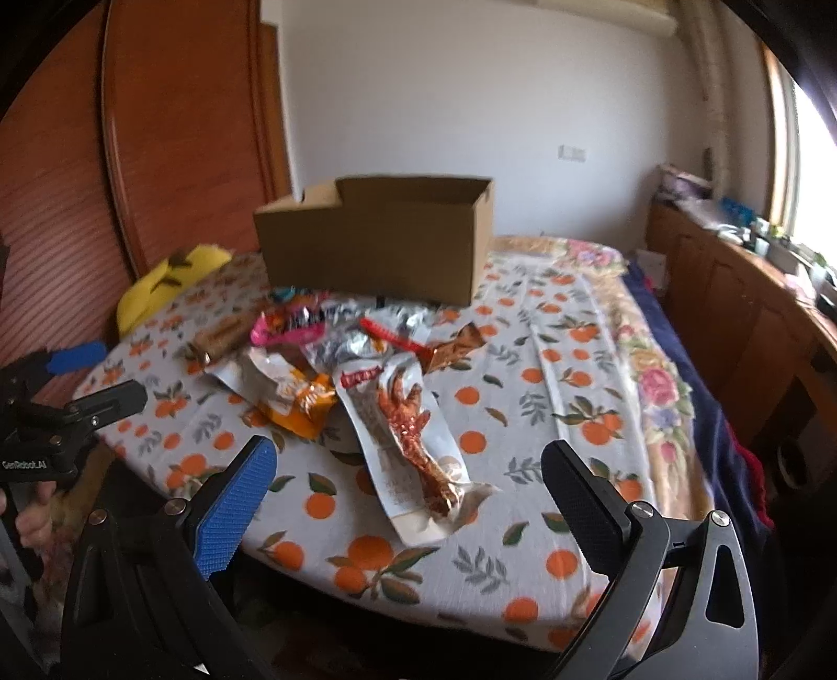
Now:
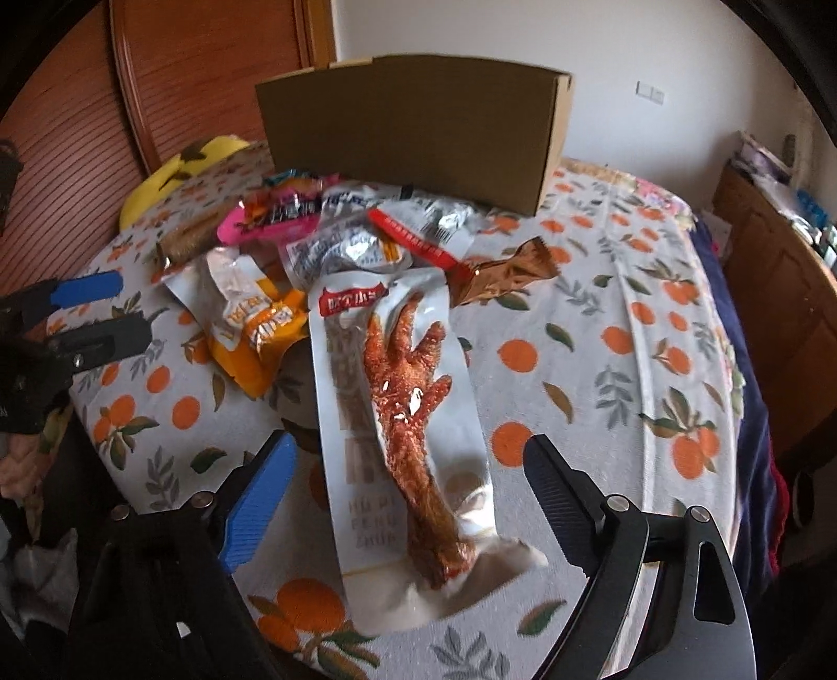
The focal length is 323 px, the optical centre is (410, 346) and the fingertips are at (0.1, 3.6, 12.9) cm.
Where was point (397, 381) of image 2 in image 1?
[400, 415]
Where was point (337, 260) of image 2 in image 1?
[345, 354]
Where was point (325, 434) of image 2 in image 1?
[365, 448]
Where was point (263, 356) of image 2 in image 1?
[311, 415]
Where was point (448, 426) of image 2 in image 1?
[433, 436]
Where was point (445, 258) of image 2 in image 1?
[414, 345]
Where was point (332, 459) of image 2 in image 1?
[372, 462]
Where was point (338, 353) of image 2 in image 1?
[360, 408]
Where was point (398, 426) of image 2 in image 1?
[405, 436]
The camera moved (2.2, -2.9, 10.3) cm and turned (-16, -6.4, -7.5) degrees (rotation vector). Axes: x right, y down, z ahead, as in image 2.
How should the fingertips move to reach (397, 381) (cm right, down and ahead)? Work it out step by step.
In image 1: (400, 415)
Lens distortion: small
With the camera's turn undone = (400, 415) rotated by (16, 6.4, 7.5) degrees = (433, 324)
Shift in y = 324 - 381 = -57 px
Pixels from centre = 324 - 346 = -22 px
Depth = (focal length * move down - pixels from centre * move ahead) / shift = (323 * (-2.9) - (-22) * 10.3) / (-57) = (-936.7 - (-226.6)) / (-57) = -710.1 / (-57) = 12.5 cm
Right of the camera = (x - centre x) * depth / focal length = (397 - 410) * 12.5 / 323 = -0.5 cm
Down from the camera = (y - centre y) * depth / focal length = (381 - 346) * 12.5 / 323 = 1.4 cm
Offset = (right, down, depth) - fingertips = (-0.5, 1.4, 12.5) - (0.1, 3.6, 12.9) = (-0.6, -2.2, -0.4) cm
Between the fingers? no
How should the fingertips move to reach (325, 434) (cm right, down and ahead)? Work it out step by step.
In image 1: (365, 448)
Lens distortion: small
With the camera's turn undone = (365, 448) rotated by (16, 6.4, 7.5) degrees = (396, 350)
Shift in y = 350 - 434 = -84 px
Pixels from centre = 350 - 346 = 4 px
Depth = (focal length * move down - pixels from centre * move ahead) / shift = (323 * (-2.9) - 4 * 10.3) / (-84) = (-936.7 - 41.2) / (-84) = -977.9 / (-84) = 11.6 cm
Right of the camera: about -3.2 cm
Down from the camera: about 3.3 cm
Offset = (right, down, depth) - fingertips = (-3.2, 3.3, 11.6) - (0.1, 3.6, 12.9) = (-3.3, -0.3, -1.3) cm
Between the fingers? maybe
